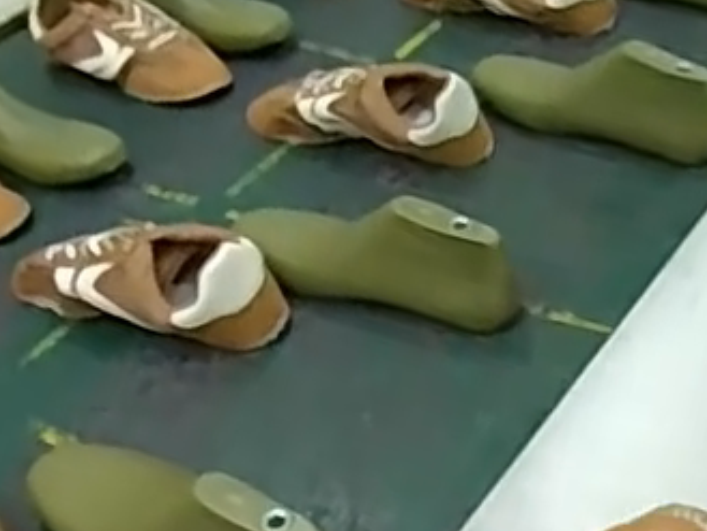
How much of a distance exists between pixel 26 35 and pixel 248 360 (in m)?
0.60

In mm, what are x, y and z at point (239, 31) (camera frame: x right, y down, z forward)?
(-116, -243, 1338)

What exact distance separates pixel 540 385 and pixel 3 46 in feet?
2.57

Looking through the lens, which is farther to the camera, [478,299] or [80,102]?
[80,102]

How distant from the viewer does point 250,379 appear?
0.95 meters

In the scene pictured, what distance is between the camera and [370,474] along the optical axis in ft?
2.76

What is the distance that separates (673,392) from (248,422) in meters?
0.32

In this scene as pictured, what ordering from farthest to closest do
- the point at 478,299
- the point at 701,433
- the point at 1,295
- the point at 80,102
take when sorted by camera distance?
the point at 80,102
the point at 1,295
the point at 478,299
the point at 701,433

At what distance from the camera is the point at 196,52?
1.30 m

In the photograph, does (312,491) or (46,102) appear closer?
(312,491)

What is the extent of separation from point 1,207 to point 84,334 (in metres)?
0.20

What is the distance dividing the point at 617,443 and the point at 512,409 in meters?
0.13

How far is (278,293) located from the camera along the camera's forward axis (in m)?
0.98

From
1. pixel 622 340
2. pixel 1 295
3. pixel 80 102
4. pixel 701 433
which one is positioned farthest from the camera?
pixel 80 102

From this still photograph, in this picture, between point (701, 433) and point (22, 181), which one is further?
point (22, 181)

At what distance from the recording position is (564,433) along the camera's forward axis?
0.76m

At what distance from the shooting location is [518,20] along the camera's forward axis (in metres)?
1.31

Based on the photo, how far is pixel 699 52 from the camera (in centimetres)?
125.0

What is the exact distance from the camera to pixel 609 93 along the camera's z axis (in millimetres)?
1071

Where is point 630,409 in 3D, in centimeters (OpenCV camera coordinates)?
(17.6, 9.1, 76.2)

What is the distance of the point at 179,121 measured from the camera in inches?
51.32

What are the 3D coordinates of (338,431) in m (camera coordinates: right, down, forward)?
(-0.011, 0.119, 0.881)

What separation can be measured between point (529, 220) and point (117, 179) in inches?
15.39
